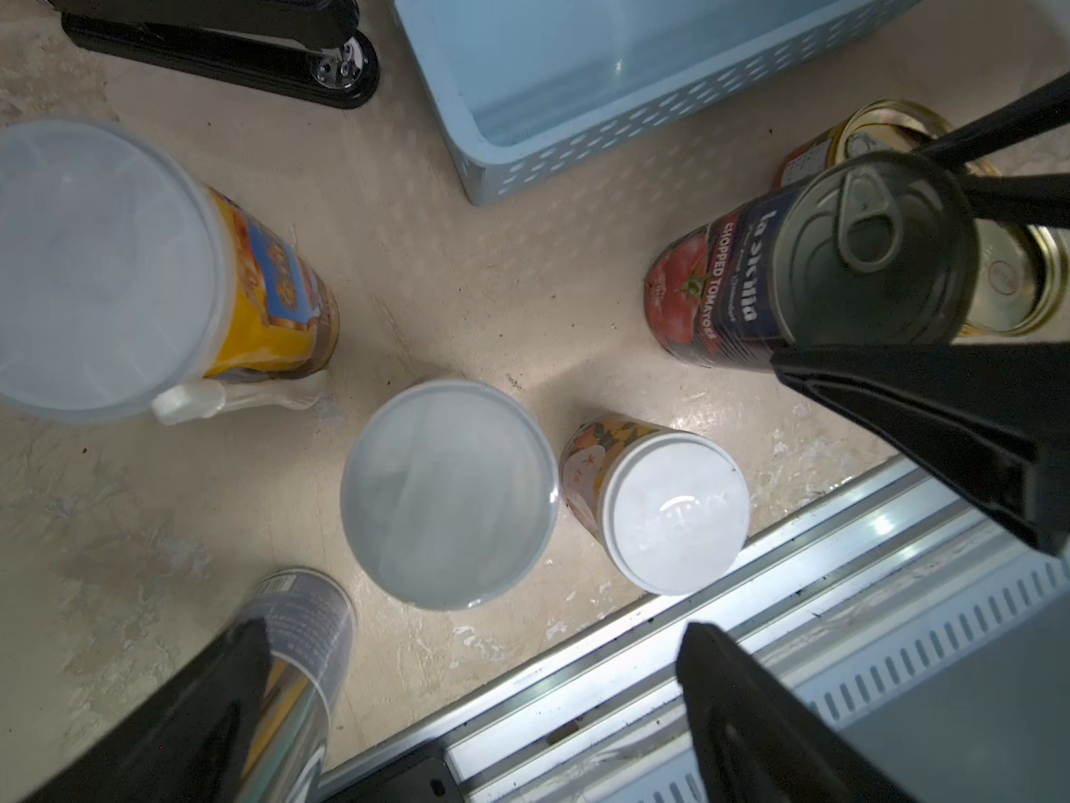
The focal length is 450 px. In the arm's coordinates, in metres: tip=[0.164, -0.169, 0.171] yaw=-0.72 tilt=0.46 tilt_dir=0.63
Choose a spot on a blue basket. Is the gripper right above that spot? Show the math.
Blue basket: pixel (550, 79)
Where the gripper would land: (469, 580)
Gap right in the picture ≈ 0.054 m
Gap up in the picture ≈ 0.203 m
Picture right, in the arm's axes = (cos(yaw), sin(yaw)) = (cos(-0.72), sin(-0.72)) = (0.752, -0.659)
Picture up, in the arm's axes = (-sin(yaw), cos(yaw)) = (0.659, 0.752)
Move = gap right · picture right + gap up · picture up = 0.054 · (0.752, -0.659) + 0.203 · (0.659, 0.752) = (0.174, 0.117) m
Target = tip + move = (0.164, -0.169) + (0.174, 0.117) = (0.338, -0.052) m
Distance to move = √(0.174² + 0.117²) = 0.210 m
Lined up (within 0.02 m)? 0.210 ≥ 0.02, so no
